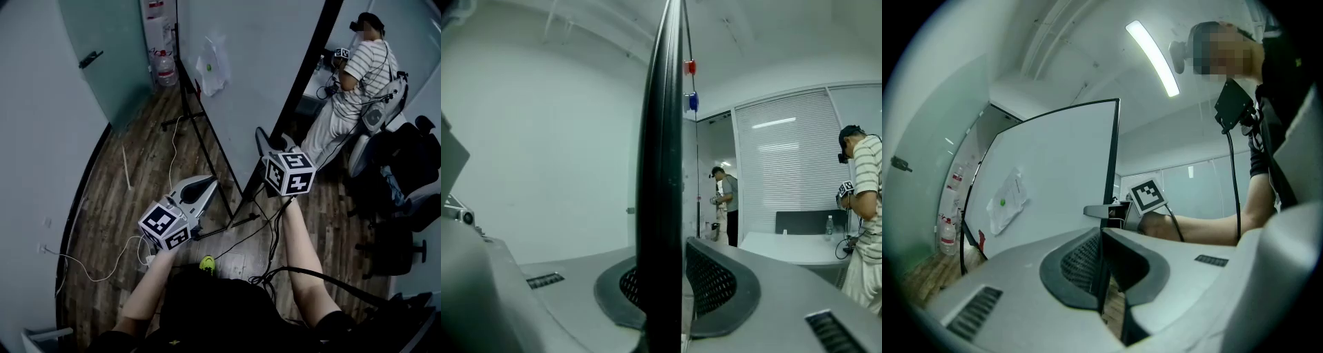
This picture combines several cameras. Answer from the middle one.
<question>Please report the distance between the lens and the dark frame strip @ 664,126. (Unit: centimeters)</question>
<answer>6.3 centimeters</answer>
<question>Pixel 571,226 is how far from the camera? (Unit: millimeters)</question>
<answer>1144 millimeters</answer>
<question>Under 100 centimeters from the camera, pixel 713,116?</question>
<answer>no</answer>
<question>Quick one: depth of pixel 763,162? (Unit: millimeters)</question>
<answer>1145 millimeters</answer>
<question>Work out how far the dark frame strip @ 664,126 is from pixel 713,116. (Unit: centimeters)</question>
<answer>192.5 centimeters</answer>
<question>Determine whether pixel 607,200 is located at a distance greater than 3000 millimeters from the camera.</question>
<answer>no</answer>
